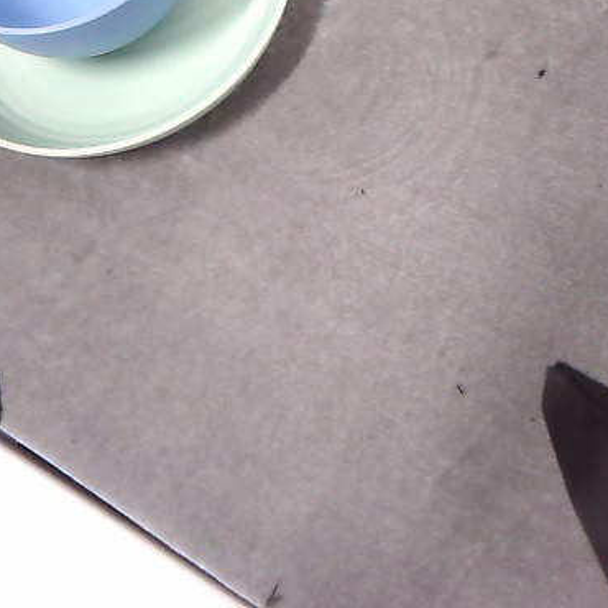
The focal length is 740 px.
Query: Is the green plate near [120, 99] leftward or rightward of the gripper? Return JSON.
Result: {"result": "left"}
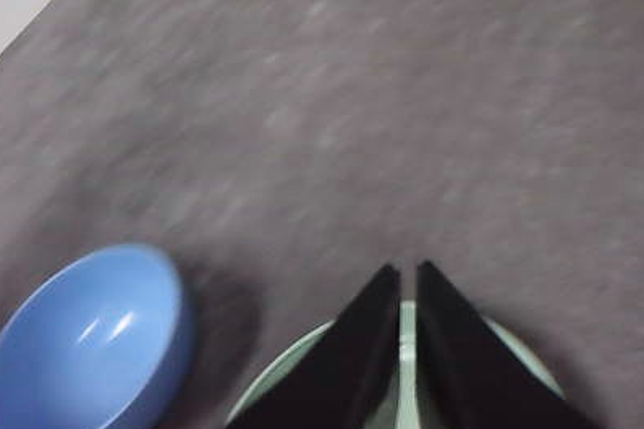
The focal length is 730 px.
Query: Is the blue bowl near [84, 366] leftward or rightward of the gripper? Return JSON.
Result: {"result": "left"}
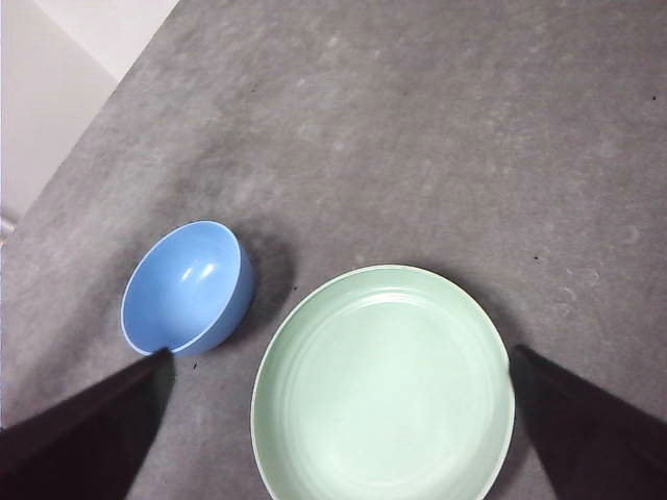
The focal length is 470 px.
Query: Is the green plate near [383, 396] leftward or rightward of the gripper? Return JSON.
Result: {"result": "right"}
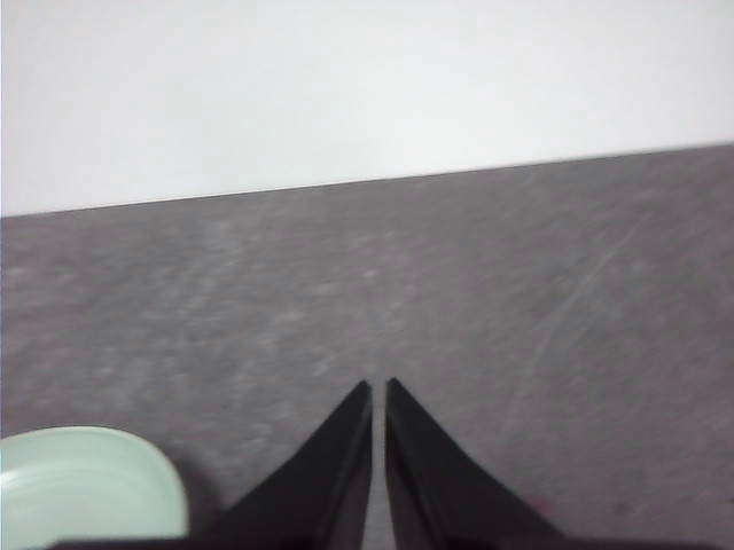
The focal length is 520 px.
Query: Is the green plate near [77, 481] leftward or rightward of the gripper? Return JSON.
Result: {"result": "left"}
